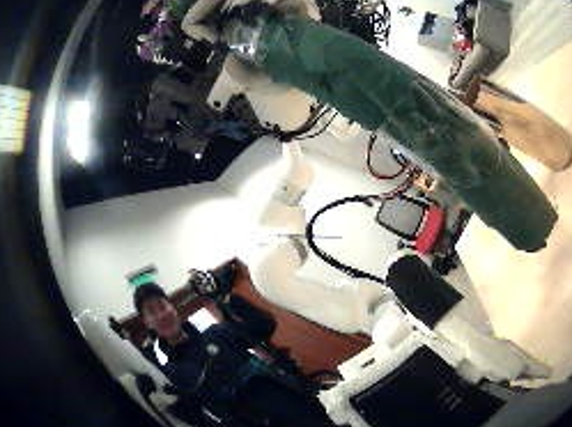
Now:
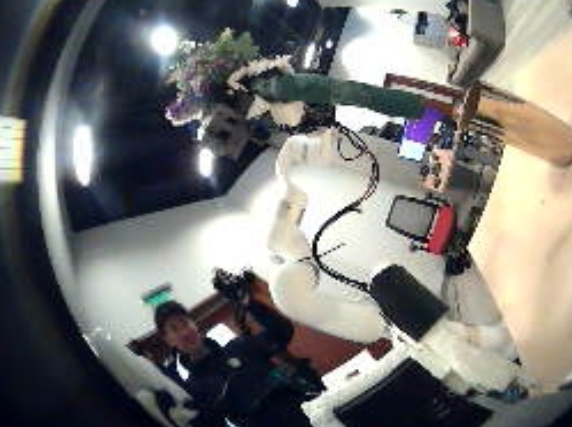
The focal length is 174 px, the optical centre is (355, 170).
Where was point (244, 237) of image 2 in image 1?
[232, 223]
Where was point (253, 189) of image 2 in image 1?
[245, 175]
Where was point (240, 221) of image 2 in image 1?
[228, 205]
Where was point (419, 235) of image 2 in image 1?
[407, 233]
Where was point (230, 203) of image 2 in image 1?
[221, 187]
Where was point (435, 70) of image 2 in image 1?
[436, 71]
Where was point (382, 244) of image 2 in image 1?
[370, 239]
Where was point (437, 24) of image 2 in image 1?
[443, 26]
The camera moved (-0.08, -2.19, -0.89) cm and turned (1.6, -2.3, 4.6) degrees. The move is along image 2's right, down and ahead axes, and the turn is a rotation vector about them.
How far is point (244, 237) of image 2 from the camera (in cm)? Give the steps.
Same point in image 1: (232, 223)
Lens distortion: too large to triangulate
Estimated depth ~ 193.6 cm
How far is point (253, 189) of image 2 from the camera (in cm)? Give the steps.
Same point in image 1: (245, 175)
Lens distortion: too large to triangulate
Estimated depth ~ 261.3 cm
